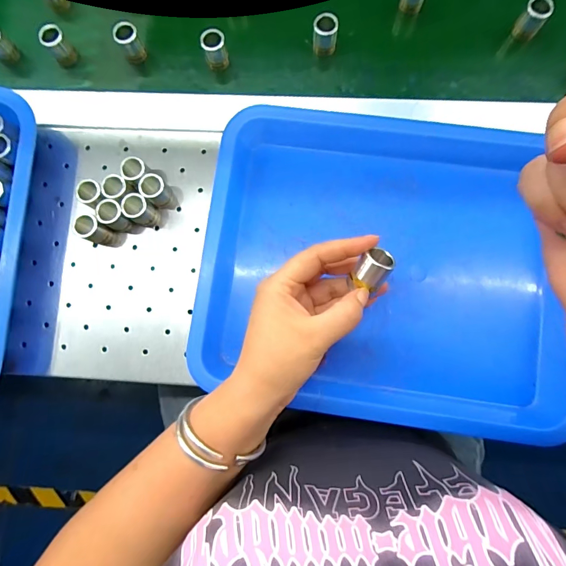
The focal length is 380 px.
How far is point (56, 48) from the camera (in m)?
0.372
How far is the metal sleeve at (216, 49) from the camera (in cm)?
37.7
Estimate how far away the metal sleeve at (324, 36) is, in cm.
37.5
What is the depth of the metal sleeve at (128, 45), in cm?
38.1
